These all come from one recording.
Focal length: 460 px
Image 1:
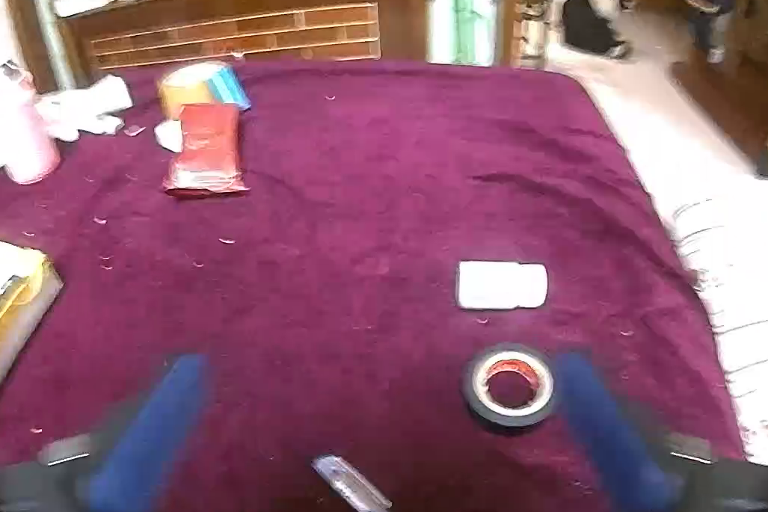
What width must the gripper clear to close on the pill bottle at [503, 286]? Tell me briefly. The width of the pill bottle at [503, 286] is 0.035 metres.
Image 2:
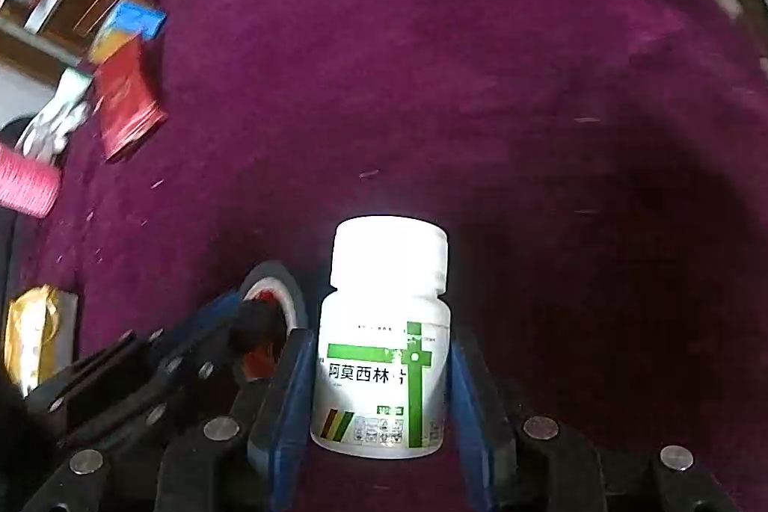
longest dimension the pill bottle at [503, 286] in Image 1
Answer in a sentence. The true length of the pill bottle at [503, 286] in Image 1, not its pixel size, is 0.066 metres.
